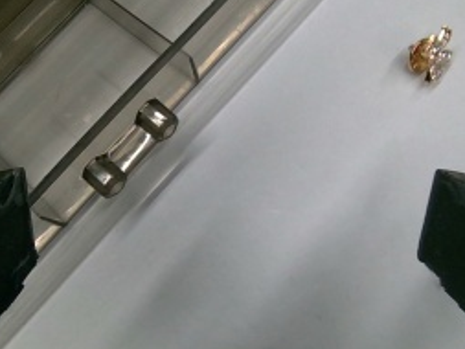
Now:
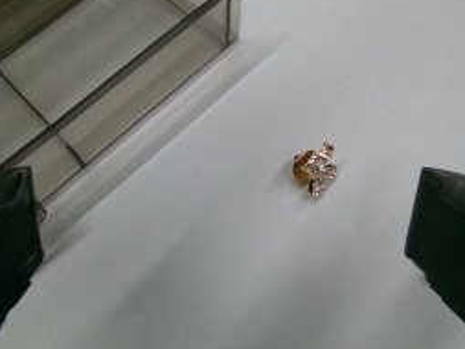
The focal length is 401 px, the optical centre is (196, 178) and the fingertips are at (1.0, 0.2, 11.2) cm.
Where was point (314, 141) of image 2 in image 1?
[428, 29]
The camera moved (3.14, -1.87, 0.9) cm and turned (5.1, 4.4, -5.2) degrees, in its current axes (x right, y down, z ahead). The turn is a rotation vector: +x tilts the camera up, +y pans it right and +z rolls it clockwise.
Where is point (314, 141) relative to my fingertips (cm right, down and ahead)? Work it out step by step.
Same point in image 1: (428, 29)
Lens distortion: small
Corrected for the turn = (428, 29) rotated by (-5.1, -4.4, 5.2) degrees = (393, 92)
Disparity in x = 393 - 314 = 79 px
Pixels from centre = 393 - 196 = 197 px
Depth = (focal length * move right - pixels from centre * move ahead) / disparity = (401 * 3.14 - 197 * 0.9) / 79 = (1259.14 - 177.3) / 79 = 1081.84 / 79 = 13.7 cm
Right of the camera = (x - centre x) * depth / focal length = (314 - 196) * 13.7 / 401 = 4.0 cm
Down from the camera = (y - centre y) * depth / focal length = (141 - 178) * 13.7 / 401 = -1.3 cm
Offset = (right, down, depth) - fingertips = (4.0, -1.3, 13.7) - (1.0, 0.2, 11.2) = (3.0, -1.5, 2.5) cm
Between the fingers? no
